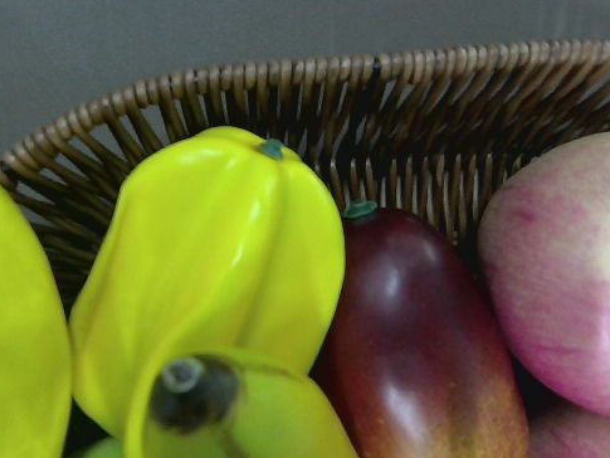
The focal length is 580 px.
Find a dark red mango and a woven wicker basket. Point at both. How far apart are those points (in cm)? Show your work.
Dark red mango: pixel (414, 369), depth ≈ 15.0 cm
Woven wicker basket: pixel (419, 132), depth ≈ 19.1 cm
Offset in the image plane ≈ 6.7 cm
Depth offset = 19.1 - 15.0 = 4.1 cm
Distance = √(offset in the image plane² + depth offset²) = √(6.7² + 4.1²) = 7.9 cm
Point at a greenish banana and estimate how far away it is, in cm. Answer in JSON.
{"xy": [238, 424], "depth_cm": 9.6}
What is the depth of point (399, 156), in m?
0.20
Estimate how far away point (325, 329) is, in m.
0.15
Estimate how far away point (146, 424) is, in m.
0.10
